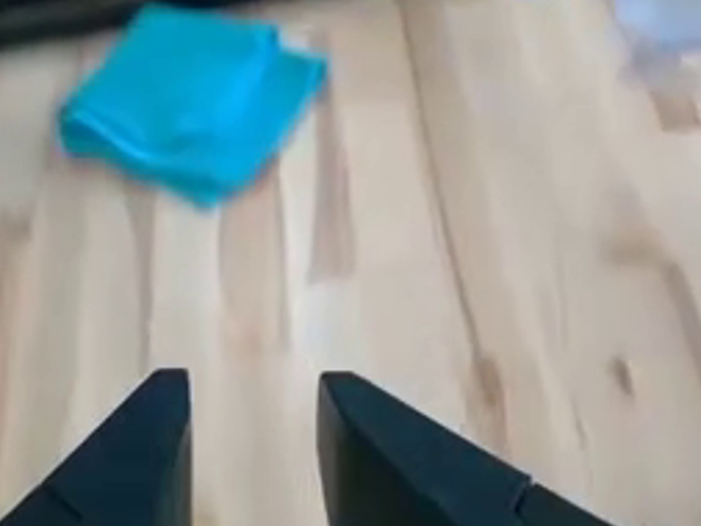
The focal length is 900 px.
Operator: I need to know if the point at 414,114 is closer than 13 inches to the camera. Yes or no?
Robot: no
Operator: From the camera's point of view, is the point at 311,184 or the point at 15,17 farther away?
Robot: point at 15,17
Operator: Between the point at 56,31 and the point at 414,114, what's the distance? [inches] No need to be exact. Number only.
Robot: 12
Operator: Not the pixel distance, the real one: how far is the point at 211,59 from the point at 311,184? [inches] No need to be exact. Number only.
Robot: 5
Operator: i need the depth for the point at 696,170
[inches] No need to be exact. Number only.
Robot: 23
Operator: Quick one: the point at 394,460 or the point at 56,31, which is farther out from the camera?
Robot: point at 56,31
